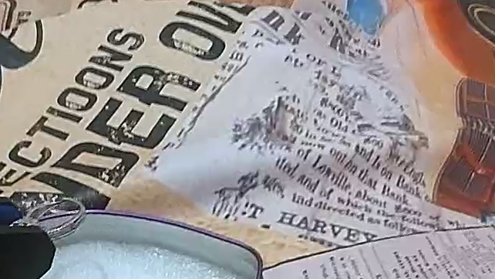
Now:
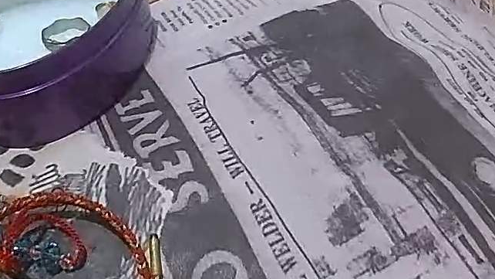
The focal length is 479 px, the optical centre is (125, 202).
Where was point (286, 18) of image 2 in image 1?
out of view
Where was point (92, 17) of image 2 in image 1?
out of view
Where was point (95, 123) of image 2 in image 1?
out of view
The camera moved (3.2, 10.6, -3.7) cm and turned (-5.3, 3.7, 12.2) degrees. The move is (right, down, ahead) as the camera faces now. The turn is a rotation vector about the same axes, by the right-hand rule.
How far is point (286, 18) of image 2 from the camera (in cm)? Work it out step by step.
Same point in image 1: out of view, so can't triangulate
Depth ≈ 20.4 cm
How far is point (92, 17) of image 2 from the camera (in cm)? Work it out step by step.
Same point in image 1: out of view, so can't triangulate
Depth ≈ 19.6 cm
